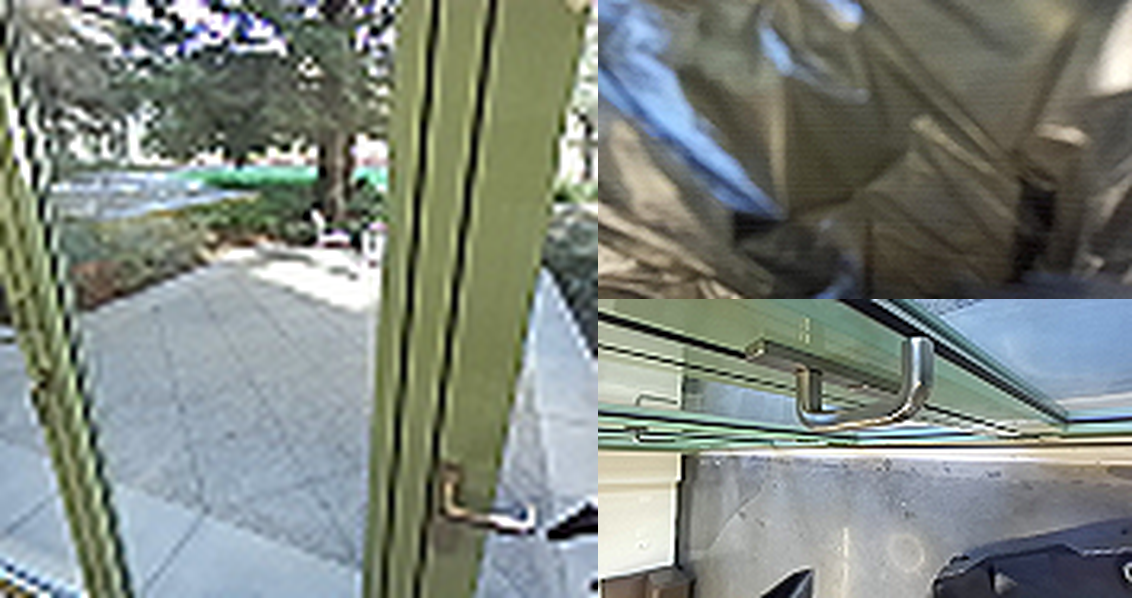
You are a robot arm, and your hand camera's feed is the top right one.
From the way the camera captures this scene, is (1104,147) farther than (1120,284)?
Yes

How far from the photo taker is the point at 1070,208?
0.113 metres

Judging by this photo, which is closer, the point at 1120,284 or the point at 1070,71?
the point at 1120,284

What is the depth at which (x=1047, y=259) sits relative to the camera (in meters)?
0.121

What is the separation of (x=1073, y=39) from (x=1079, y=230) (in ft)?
0.293

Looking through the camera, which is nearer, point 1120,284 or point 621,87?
point 1120,284

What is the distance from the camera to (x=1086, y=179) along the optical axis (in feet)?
0.380

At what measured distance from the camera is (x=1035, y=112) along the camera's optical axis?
0.142 meters

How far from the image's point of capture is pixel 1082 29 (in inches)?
5.42

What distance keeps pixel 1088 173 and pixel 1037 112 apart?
0.036 meters

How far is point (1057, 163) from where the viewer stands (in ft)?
0.459

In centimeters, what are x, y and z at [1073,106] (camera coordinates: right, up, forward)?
(9.9, 2.1, 13.7)

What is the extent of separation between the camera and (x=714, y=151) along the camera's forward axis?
0.467 ft

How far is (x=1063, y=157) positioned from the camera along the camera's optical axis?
5.44 inches

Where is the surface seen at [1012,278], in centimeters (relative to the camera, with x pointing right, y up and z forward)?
(6.6, -5.7, 12.8)

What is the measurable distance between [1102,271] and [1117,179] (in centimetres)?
4.0

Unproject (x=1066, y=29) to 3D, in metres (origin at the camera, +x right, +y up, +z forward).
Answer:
(0.097, 0.057, 0.138)

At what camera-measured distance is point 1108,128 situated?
133 mm

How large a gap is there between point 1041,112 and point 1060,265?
0.228 ft

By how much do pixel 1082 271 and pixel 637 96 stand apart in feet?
0.663

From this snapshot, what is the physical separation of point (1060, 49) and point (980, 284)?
0.115 metres
